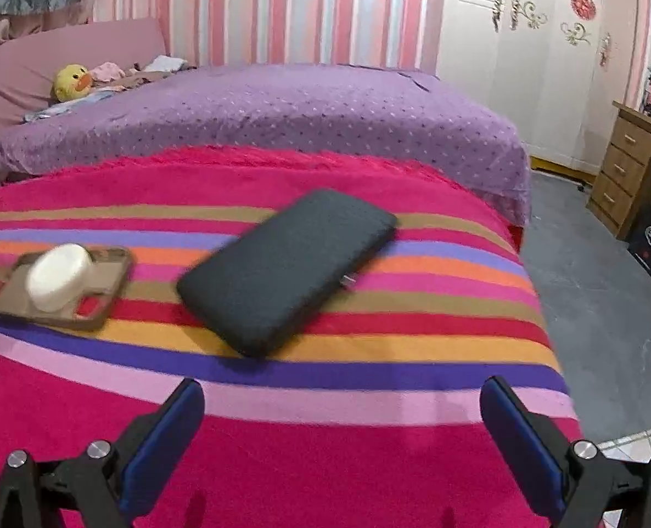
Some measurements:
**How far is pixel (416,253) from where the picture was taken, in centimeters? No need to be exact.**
24 cm

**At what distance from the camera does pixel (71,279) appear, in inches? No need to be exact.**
8 in

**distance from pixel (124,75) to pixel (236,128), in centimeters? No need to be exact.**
174 cm

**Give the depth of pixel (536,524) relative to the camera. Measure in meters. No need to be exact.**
0.09 m

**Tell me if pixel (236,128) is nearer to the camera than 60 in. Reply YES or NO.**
YES

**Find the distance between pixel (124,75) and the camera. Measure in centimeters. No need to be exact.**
176 cm

